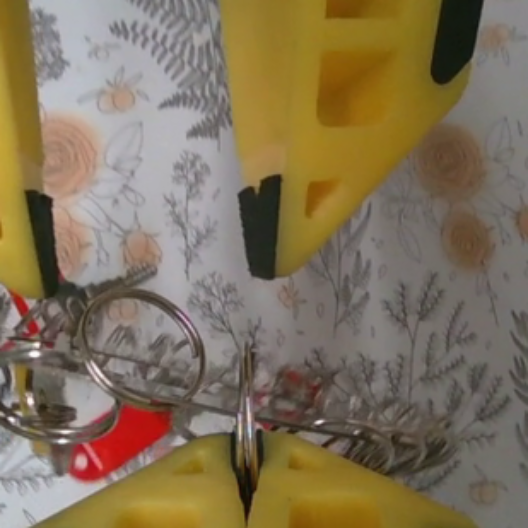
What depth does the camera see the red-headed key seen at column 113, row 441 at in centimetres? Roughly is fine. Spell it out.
twenty-four centimetres
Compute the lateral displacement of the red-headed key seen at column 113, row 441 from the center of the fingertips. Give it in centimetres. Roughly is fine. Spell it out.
five centimetres left
